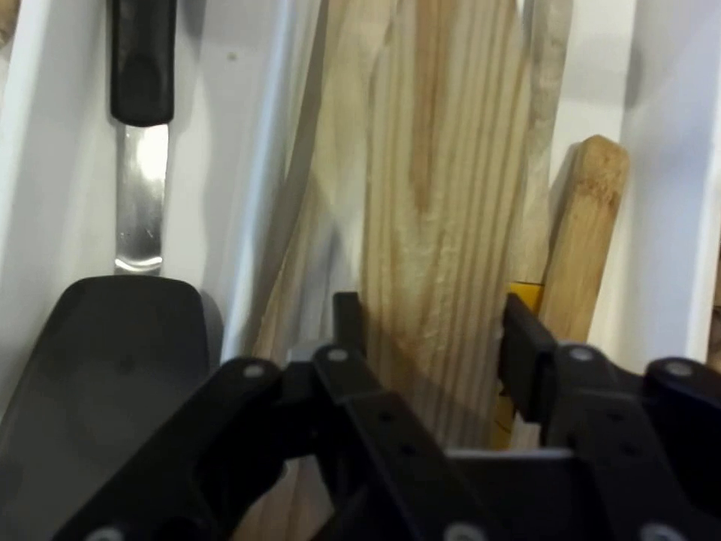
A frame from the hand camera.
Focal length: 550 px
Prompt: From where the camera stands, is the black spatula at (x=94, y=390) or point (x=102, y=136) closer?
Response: The black spatula at (x=94, y=390)

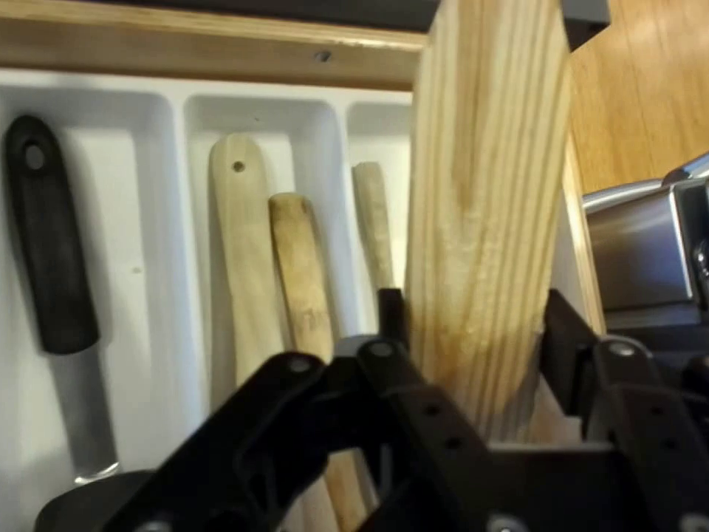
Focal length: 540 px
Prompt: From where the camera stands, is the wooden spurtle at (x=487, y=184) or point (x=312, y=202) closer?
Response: The wooden spurtle at (x=487, y=184)

